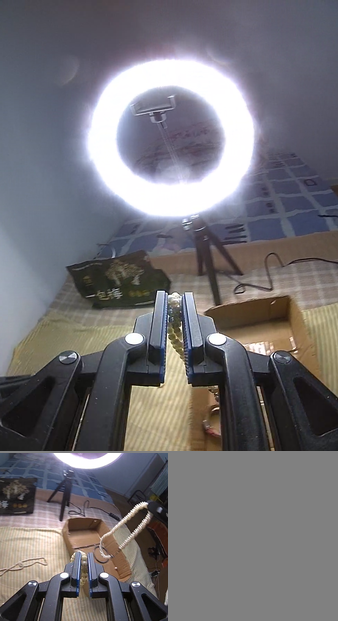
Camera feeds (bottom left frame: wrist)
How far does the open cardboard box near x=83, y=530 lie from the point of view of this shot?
0.418 m.
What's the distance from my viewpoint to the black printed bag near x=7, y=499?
0.263 m.
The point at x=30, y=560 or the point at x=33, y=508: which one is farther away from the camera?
The point at x=33, y=508.
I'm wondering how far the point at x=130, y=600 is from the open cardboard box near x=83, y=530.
0.365 m.
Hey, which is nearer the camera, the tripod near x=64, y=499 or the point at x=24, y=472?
The tripod near x=64, y=499.
